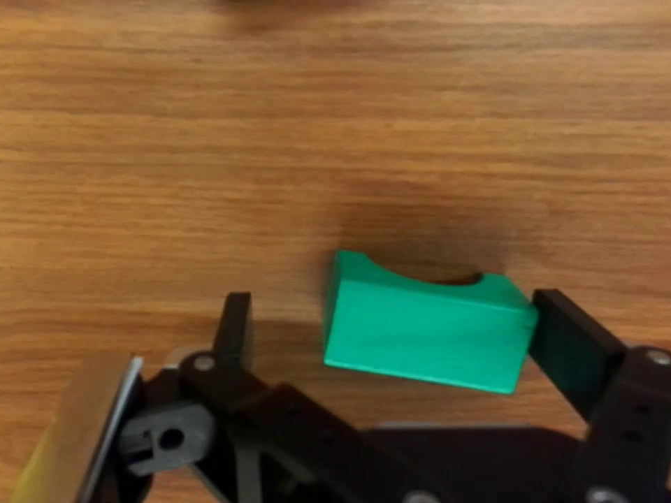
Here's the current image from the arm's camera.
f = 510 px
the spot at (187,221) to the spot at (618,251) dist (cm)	15
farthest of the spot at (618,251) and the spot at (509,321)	spot at (618,251)
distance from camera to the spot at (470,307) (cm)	15
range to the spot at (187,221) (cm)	17
